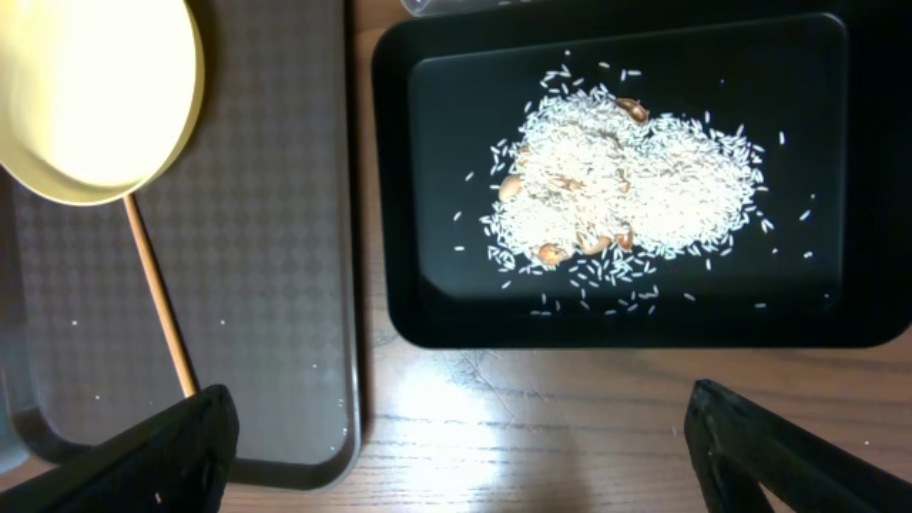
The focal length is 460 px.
- If the hand keeps moving straight where it points, how far until the fingertips are level with the black tray at (800, 57)?
- 20.5 centimeters
- how far to strafe and how far to raise or lower to aim at the black tray at (800, 57)
- right 19.1 centimeters, up 6.5 centimeters
